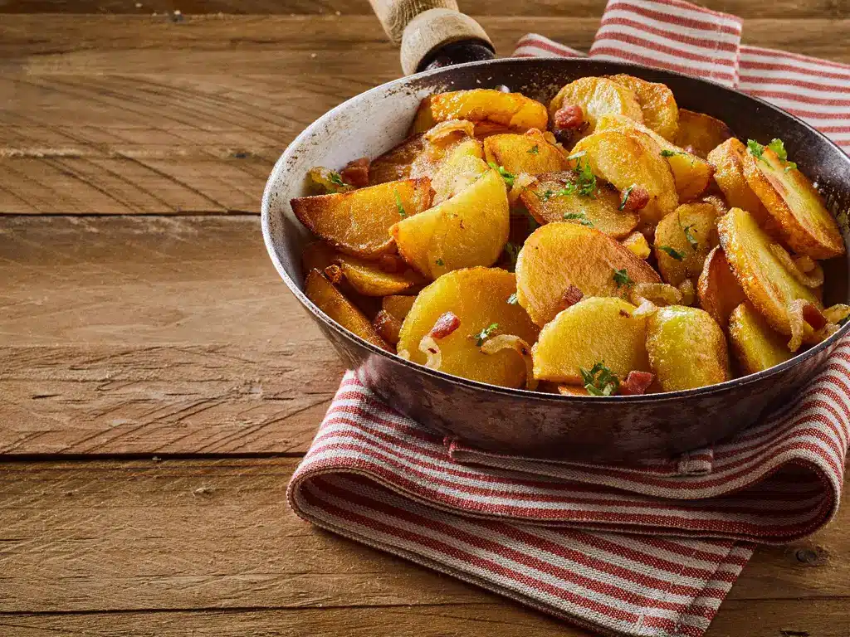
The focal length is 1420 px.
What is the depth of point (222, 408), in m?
0.66
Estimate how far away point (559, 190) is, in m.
0.62
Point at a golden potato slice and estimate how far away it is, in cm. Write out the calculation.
Pixel: (573, 269)
Edge pixels: (518, 275), (643, 261)
Span in the image = √((643 − 518)² + (275 − 261)²) = 126 px
True span ≈ 5.2 cm
Distance from the camera = focal length × true span ÷ span in the image = 1420 × 5.2 ÷ 126 = 58.6 cm
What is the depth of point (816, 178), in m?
0.66
